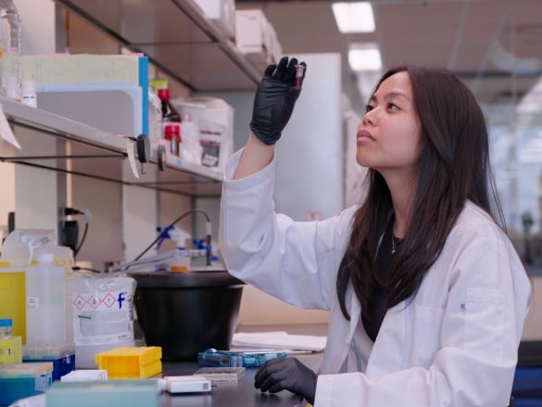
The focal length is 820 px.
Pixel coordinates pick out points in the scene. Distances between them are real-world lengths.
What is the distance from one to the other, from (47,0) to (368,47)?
5333 millimetres

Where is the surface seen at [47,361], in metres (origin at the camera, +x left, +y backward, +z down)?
(0.40, -1.50, 0.28)

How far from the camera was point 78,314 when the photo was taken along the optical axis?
1682 millimetres

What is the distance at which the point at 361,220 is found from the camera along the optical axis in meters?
1.98

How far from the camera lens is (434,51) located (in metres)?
7.53

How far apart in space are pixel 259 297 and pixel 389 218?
43.9 inches

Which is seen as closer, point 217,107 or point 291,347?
point 291,347

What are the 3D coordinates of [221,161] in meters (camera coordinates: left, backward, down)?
(0.17, -2.79, -0.14)

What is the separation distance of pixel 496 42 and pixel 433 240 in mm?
5993

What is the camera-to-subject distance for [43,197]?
7.49 feet

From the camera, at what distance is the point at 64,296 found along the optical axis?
5.45ft

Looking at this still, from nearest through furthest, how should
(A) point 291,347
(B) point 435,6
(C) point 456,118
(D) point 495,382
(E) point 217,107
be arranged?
(D) point 495,382
(C) point 456,118
(A) point 291,347
(E) point 217,107
(B) point 435,6

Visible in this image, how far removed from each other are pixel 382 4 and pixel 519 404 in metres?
3.13

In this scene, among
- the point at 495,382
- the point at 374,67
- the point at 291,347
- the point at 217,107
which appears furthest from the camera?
the point at 374,67

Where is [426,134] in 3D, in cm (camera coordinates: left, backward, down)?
(-34, -180, -15)

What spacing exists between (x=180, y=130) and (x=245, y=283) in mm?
562

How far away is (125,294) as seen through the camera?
1.74 m

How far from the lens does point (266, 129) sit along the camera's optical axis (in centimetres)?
180

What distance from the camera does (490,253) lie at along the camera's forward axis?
1.60 m

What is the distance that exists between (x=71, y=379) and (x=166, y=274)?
21.4 inches

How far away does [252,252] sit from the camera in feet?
6.17

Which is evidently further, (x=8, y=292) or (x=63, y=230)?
(x=63, y=230)

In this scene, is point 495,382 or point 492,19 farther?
point 492,19
